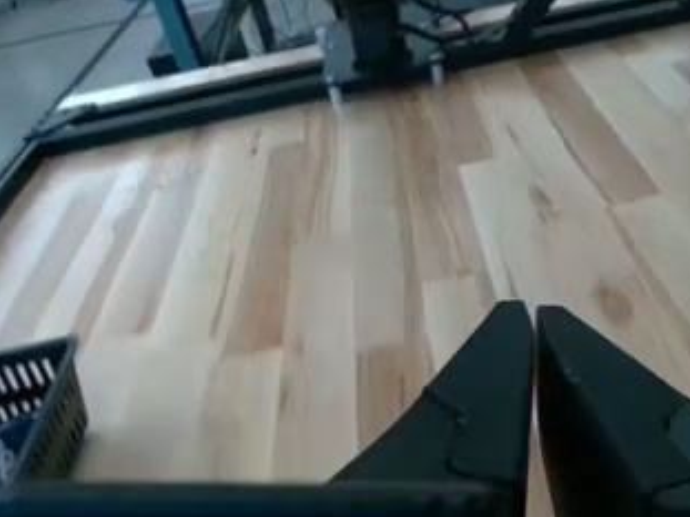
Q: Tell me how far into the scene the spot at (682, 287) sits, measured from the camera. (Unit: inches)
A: Close to 15.5 in.
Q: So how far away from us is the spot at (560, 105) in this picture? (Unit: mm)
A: 618 mm or so.
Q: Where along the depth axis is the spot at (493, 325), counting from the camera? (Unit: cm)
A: Roughly 9.6 cm.
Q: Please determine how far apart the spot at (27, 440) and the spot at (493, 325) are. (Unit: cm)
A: Roughly 32.4 cm in a straight line.
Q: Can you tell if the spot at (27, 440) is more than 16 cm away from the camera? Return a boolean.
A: True
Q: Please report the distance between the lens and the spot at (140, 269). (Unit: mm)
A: Looks like 566 mm.
